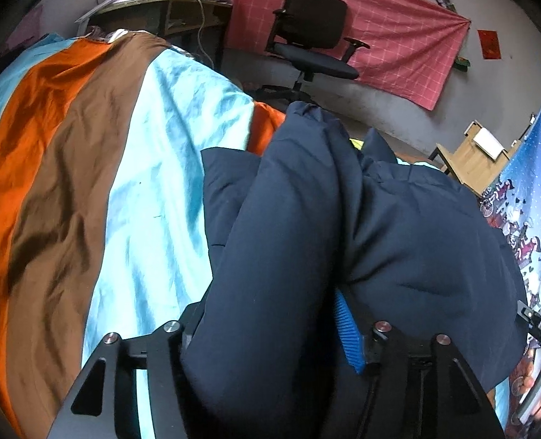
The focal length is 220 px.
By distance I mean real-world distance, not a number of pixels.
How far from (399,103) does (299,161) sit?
203.6cm

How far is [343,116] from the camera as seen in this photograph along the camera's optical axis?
168.7 cm

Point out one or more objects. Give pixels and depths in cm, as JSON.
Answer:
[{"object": "striped bedspread", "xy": [96, 165], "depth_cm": 23.1}, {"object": "office chair", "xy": [310, 40], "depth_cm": 109.1}]

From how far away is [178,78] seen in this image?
29.4 centimetres

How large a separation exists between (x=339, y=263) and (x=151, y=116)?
1.000 ft

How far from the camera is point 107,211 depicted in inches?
8.45

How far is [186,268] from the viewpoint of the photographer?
0.669 ft

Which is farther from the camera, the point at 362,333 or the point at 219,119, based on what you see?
the point at 219,119

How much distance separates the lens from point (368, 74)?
1.35 metres

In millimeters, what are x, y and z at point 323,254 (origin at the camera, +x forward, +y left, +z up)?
(100, -25, -16)

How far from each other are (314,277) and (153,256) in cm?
17.9

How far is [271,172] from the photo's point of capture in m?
0.13

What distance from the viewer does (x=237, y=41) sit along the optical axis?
115.3 centimetres

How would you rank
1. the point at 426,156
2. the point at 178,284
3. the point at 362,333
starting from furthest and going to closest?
the point at 426,156 > the point at 178,284 > the point at 362,333

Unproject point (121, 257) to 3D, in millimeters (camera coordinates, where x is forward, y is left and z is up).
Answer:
(194, 160, -39)

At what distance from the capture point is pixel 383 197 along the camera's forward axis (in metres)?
0.14

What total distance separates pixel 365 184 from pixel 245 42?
5.292 feet

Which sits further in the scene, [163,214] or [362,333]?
[163,214]
